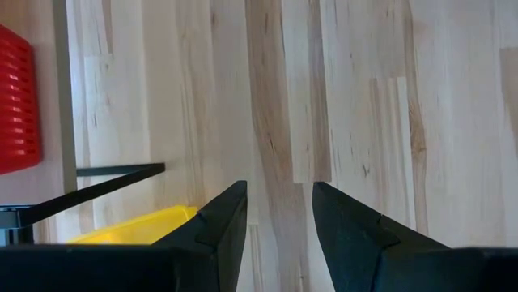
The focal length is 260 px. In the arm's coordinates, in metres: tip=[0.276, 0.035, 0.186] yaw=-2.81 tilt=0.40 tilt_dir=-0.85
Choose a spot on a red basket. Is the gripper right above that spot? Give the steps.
Red basket: at (20, 138)
Where the gripper would land: (298, 168)
Gap right in the image ≈ -0.177 m
Gap up in the image ≈ 0.028 m
Image right, in the arm's axes = (cos(yaw), sin(yaw)) = (cos(-2.81), sin(-2.81)) = (-0.946, -0.326)
Image up, in the arm's axes = (-sin(yaw), cos(yaw)) = (0.326, -0.946)
Move = gap right × image right + gap up × image up = -0.177 × (-0.946, -0.326) + 0.028 × (0.326, -0.946) = (0.177, 0.031) m
Target = tip + move = (0.276, 0.035) + (0.177, 0.031) = (0.453, 0.066) m
Length of the move = √(0.177² + 0.031²) = 0.180 m
Lined up (within 0.02 m)? 0.180 ≥ 0.02, so no
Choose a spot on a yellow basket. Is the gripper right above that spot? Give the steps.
Yellow basket: at (139, 231)
Where the gripper would land: (298, 168)
Gap right in the image ≈ -0.202 m
Gap up in the image ≈ -0.082 m
Image right, in the arm's axes = (cos(yaw), sin(yaw)) = (cos(-2.81), sin(-2.81)) = (-0.946, -0.326)
Image up, in the arm's axes = (-sin(yaw), cos(yaw)) = (0.326, -0.946)
Move = gap right × image right + gap up × image up = -0.202 × (-0.946, -0.326) + (-0.082) × (0.326, -0.946) = (0.164, 0.143) m
Target = tip + move = (0.276, 0.035) + (0.164, 0.143) = (0.440, 0.178) m
Length of the move = √(0.164² + 0.143²) = 0.218 m
Lined up (within 0.02 m)? 0.218 ≥ 0.02, so no
